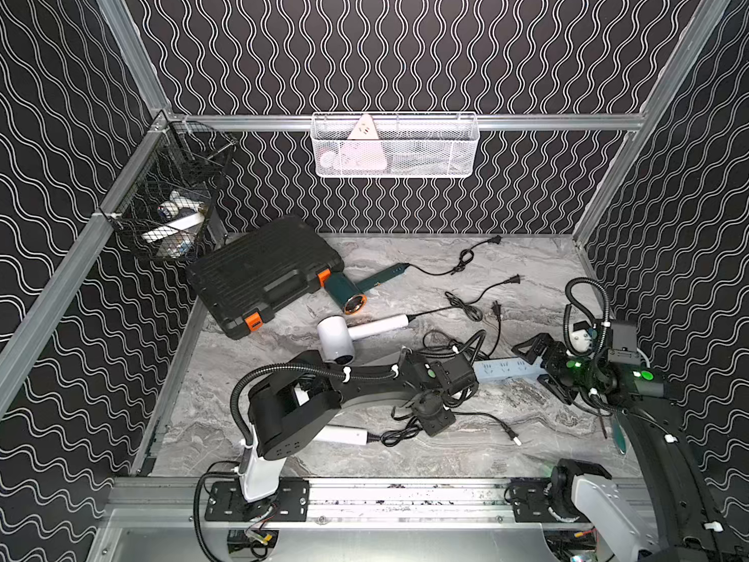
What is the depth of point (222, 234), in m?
1.246
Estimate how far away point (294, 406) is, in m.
0.508
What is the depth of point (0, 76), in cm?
53.6
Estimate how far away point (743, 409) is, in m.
0.682
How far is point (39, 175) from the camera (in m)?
0.599
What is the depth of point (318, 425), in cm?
47.4
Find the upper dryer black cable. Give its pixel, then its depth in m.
(469, 308), 1.037 m
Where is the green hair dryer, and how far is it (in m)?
(350, 295), 0.994 m
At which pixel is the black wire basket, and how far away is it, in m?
(161, 208), 0.854 m
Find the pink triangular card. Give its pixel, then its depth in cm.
(363, 150), 87.4 cm
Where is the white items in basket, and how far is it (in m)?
(182, 218), 0.775 m
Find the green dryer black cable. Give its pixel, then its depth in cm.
(466, 255), 117.4 cm
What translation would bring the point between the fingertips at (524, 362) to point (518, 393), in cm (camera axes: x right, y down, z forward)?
2.7, 9.7, 10.3
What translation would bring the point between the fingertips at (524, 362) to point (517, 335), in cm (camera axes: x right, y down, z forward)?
6.1, -2.3, 20.2
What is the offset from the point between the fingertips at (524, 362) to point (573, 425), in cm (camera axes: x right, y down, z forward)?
13.4, 15.6, 5.9
